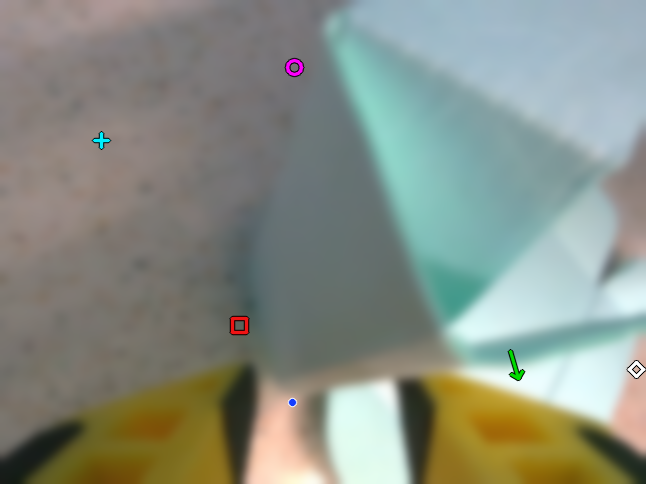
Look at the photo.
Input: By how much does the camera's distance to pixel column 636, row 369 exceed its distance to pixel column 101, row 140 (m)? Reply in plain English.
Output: The depth of pixel column 636, row 369 minus the depth of pixel column 101, row 140 comes out to 0.090 m.
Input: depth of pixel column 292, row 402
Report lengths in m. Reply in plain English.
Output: The camera sees pixel column 292, row 402 at a depth of 0.138 m.
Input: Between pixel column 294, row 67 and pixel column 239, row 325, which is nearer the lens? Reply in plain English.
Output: Of pixel column 239, row 325 and pixel column 294, row 67, the camera is closer to pixel column 239, row 325.
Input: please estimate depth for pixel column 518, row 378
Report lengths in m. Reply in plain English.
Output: By my estimate, pixel column 518, row 378 is 0.182 m from the camera.
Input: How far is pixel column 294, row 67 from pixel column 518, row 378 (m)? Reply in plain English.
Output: Measured in 3D, the distance from pixel column 294, row 67 to pixel column 518, row 378 is 0.175 m.
